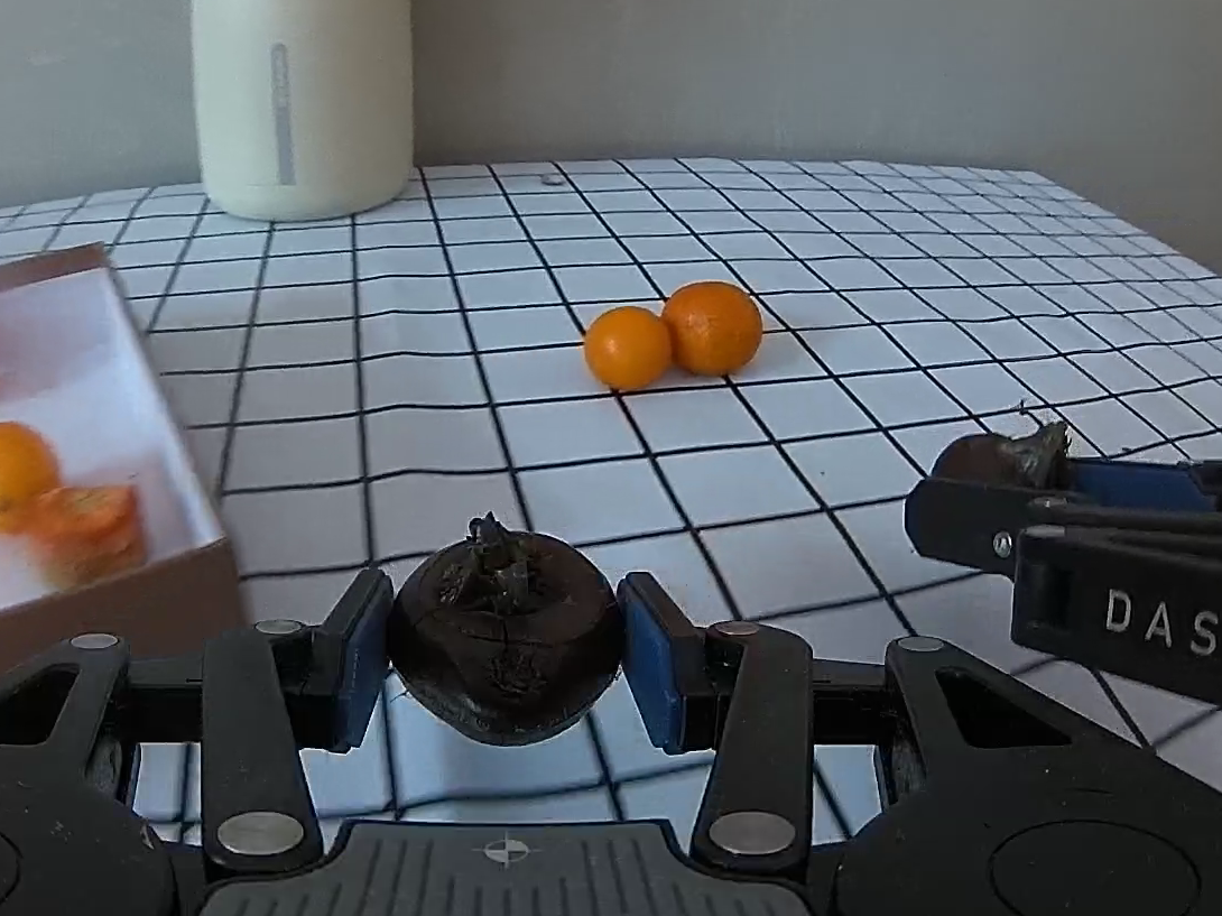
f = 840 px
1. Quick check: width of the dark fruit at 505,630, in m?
That'd be about 0.036 m.
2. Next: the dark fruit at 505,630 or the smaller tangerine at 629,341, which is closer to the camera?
The dark fruit, it seems.
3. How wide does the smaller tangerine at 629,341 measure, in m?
Around 0.033 m, I'd say.
